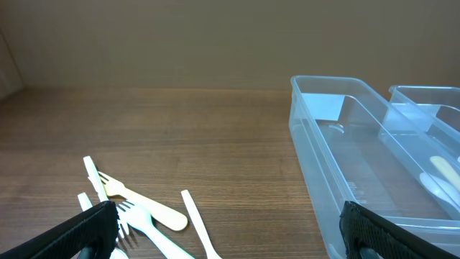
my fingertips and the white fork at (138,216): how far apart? Approximately 212 mm
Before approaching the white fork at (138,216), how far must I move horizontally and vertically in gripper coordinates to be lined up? Left: 105 mm, down: 135 mm
